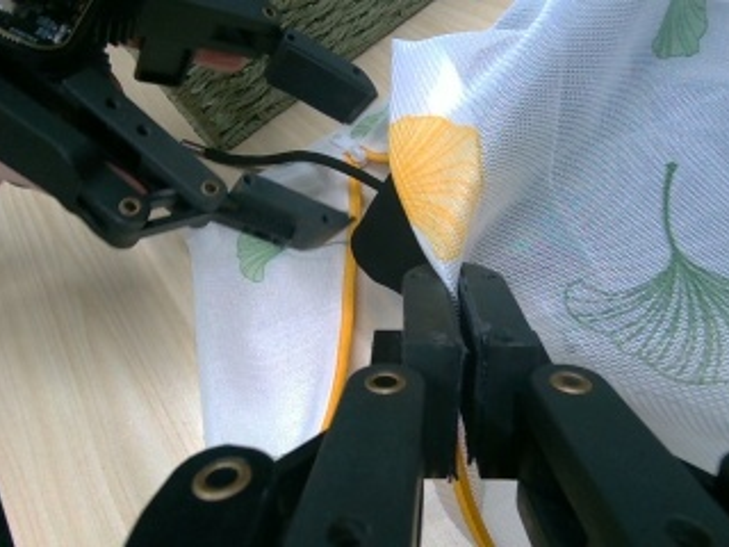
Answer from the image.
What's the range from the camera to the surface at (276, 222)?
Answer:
18.7 centimeters
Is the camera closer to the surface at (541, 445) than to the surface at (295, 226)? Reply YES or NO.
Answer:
YES
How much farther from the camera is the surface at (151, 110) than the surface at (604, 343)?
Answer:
13.6 centimeters
